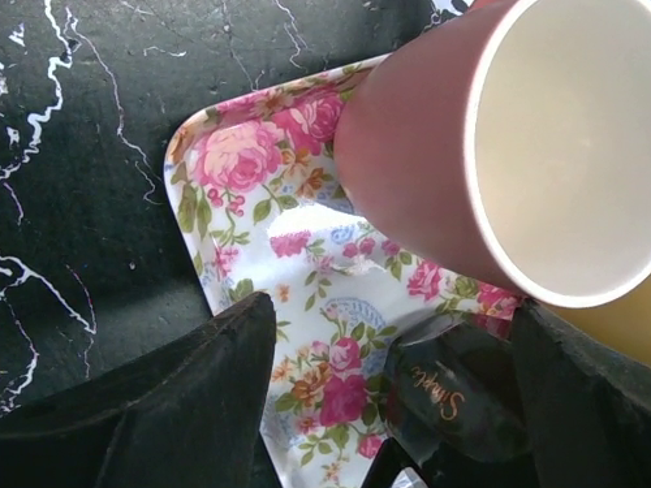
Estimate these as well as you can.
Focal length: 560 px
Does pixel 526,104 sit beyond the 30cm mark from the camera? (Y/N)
N

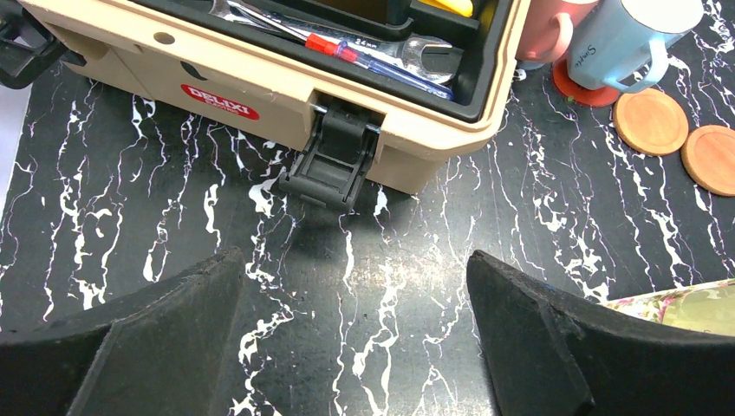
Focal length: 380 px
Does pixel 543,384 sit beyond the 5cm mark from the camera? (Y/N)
Y

